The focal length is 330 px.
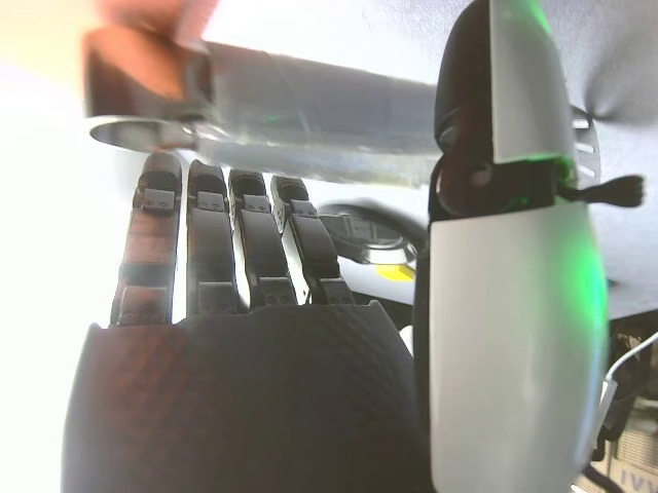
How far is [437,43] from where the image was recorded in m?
0.16

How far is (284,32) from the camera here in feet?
0.59

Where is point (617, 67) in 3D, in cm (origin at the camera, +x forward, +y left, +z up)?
(14.7, -13.5, 9.0)

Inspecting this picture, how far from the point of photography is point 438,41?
0.16 metres

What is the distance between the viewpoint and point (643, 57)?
14.0 cm

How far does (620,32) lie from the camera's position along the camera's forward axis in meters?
0.13

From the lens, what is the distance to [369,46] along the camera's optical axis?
175 mm

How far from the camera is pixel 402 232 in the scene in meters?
0.38

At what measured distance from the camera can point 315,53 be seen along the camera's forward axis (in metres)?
0.19

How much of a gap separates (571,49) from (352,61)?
10.9cm

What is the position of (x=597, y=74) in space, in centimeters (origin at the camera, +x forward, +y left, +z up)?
(15.2, -13.0, 8.9)

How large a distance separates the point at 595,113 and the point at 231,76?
0.645 ft

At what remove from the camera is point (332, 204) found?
0.36 m

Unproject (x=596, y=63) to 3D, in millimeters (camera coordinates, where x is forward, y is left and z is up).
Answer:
(147, -125, 92)
